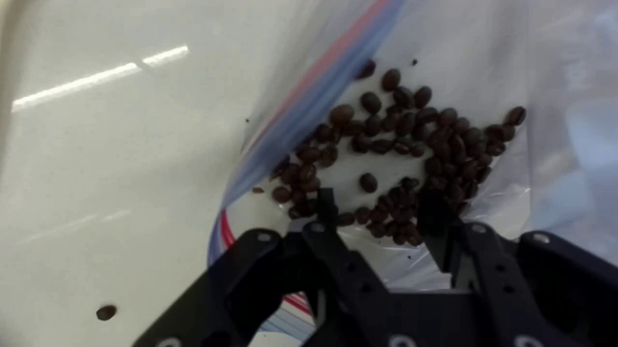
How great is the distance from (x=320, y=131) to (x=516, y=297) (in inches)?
3.77

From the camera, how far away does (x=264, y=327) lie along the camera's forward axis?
0.209 m

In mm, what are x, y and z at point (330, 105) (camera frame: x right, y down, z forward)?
(8, -30, 152)

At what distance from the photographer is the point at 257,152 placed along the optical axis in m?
0.154

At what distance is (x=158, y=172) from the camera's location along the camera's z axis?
0.489ft

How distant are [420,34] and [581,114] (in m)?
0.106

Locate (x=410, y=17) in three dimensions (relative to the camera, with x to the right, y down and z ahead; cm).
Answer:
(3.9, -6.3, 14.1)

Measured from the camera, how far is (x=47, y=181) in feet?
0.460

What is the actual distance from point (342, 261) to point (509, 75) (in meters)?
0.129

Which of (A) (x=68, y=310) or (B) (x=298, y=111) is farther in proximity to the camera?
(A) (x=68, y=310)

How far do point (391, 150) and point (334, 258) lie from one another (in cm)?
8.6

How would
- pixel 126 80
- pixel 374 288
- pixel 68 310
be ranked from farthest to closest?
pixel 68 310 > pixel 126 80 > pixel 374 288

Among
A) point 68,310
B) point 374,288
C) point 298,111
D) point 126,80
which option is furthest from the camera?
point 68,310

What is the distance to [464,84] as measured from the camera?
16.2cm

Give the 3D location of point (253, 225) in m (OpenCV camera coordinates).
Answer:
(-0.028, 0.025, 0.174)

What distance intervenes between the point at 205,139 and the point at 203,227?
0.150ft

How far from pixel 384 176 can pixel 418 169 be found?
1.8cm

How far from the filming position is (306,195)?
0.169 m

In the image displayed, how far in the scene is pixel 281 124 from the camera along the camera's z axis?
5.93 inches

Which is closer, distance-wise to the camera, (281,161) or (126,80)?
(126,80)

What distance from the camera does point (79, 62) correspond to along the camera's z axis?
12.3 centimetres

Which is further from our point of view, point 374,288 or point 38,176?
point 38,176

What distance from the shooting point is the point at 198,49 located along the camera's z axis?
0.129 meters
